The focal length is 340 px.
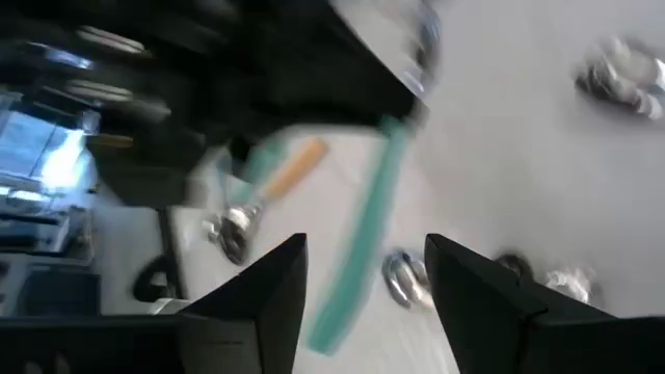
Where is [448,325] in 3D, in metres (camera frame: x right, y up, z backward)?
(0.030, -0.036, -0.089)

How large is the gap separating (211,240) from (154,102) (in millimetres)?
410

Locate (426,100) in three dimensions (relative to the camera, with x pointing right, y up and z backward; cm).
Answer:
(8.9, 8.8, -32.8)

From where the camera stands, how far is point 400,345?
0.937 feet

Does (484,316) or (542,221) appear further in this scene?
(542,221)

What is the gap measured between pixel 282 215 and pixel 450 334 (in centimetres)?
34.7

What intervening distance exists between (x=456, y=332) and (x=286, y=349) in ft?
0.140

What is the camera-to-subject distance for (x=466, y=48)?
0.314 metres

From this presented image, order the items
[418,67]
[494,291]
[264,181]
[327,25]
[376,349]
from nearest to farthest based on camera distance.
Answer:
[494,291]
[327,25]
[376,349]
[418,67]
[264,181]

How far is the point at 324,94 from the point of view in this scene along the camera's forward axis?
15.8cm

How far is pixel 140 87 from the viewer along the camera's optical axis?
0.122 meters

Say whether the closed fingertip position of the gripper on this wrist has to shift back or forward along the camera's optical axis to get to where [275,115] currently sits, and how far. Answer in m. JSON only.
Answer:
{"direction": "forward", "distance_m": 0.055}

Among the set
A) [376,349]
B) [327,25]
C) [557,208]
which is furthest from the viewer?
[376,349]

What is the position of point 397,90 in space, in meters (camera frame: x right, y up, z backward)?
(0.031, 0.049, -0.167)

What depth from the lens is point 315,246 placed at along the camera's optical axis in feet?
1.227

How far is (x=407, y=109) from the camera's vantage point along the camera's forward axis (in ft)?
0.559

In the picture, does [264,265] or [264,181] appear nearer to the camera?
[264,265]

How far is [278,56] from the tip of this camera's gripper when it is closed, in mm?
90

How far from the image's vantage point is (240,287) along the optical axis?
0.228 ft

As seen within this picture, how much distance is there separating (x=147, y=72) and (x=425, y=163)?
0.800 feet

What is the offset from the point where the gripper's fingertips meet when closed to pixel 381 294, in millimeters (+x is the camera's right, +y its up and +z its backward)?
(32, -77, -199)

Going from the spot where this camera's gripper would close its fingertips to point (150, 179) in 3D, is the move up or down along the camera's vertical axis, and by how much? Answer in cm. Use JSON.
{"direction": "up", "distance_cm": 2.3}

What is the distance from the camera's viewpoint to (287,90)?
15.4cm

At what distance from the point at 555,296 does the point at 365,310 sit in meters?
0.268

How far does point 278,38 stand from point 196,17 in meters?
0.032

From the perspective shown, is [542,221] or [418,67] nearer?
[542,221]

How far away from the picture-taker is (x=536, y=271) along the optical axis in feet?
0.774
